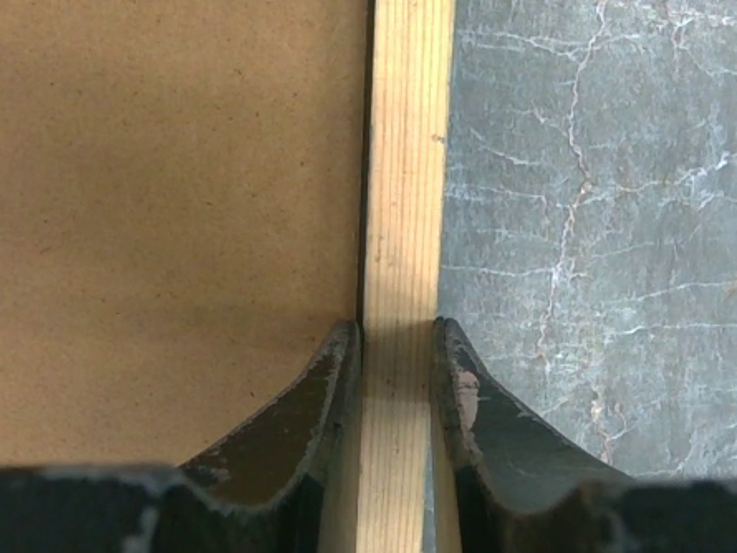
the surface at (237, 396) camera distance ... 15.7 cm.
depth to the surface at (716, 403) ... 16.5 cm.
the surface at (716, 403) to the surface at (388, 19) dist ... 11.6 cm.
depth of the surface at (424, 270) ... 14.1 cm.
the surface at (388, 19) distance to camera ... 12.9 cm.
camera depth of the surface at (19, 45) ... 13.9 cm.
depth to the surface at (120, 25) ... 13.8 cm.
